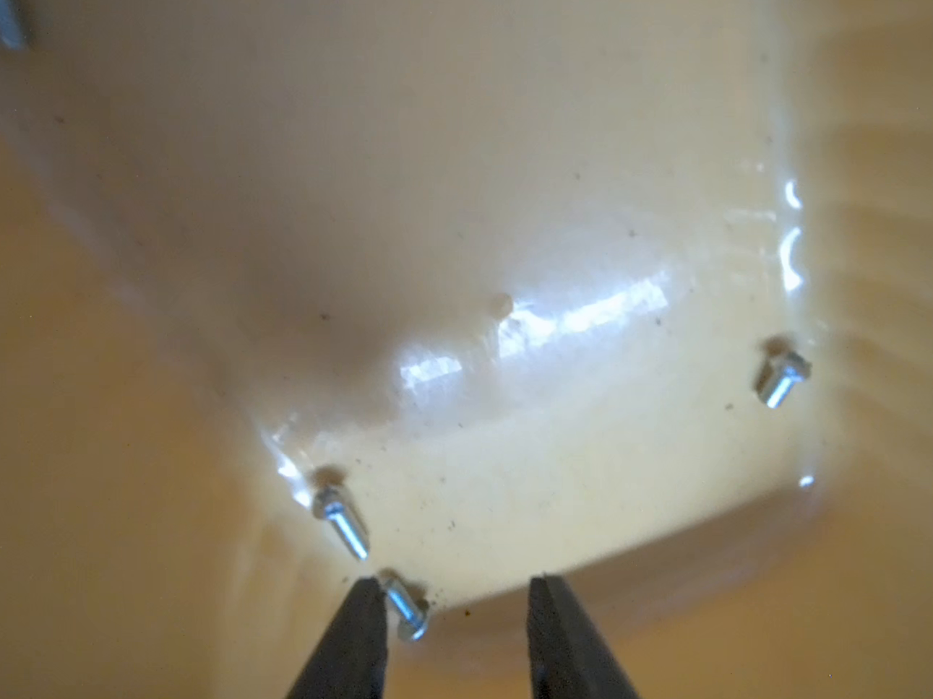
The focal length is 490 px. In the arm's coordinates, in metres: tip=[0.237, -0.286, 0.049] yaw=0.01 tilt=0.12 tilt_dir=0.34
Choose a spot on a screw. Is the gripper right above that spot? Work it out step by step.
Screw: pixel (332, 508)
Going straight down, the gripper lands at: (435, 472)
Gap right in the image ≈ -0.027 m
Gap up in the image ≈ -0.007 m
Image right, in the arm's axes = (cos(yaw), sin(yaw)) = (cos(0.01), sin(0.01)) = (1.000, 0.010)
Image up, in the arm's axes = (-sin(yaw), cos(yaw)) = (-0.010, 1.000)
Move = gap right * image right + gap up * image up = -0.027 * (1.000, 0.010) + (-0.007) * (-0.010, 1.000) = (-0.027, -0.007) m
New position = tip + move = (0.237, -0.286) + (-0.027, -0.007) = (0.210, -0.293) m
Distance to move = sqrt((-0.027)^2 + (-0.007)^2) = 0.028 m
Lined up (within 0.02 m)? 0.028 >= 0.02, so no
